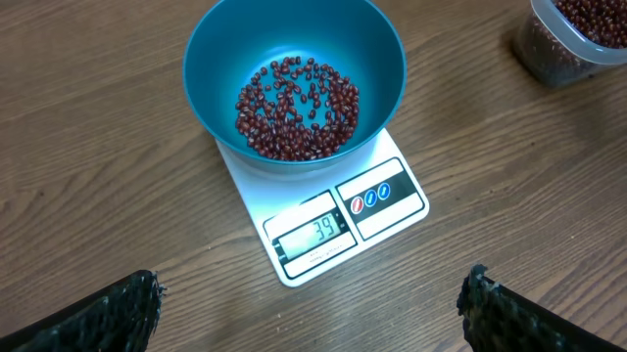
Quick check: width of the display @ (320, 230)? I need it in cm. roughly 2.1 cm
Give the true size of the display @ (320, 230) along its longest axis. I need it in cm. Best guess, 5.3 cm.
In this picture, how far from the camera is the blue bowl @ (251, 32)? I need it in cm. Depth: 29.0 cm.
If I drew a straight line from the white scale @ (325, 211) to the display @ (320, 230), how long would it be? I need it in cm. My estimate is 1.7 cm.
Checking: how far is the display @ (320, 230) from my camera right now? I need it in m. Approximately 0.283 m.
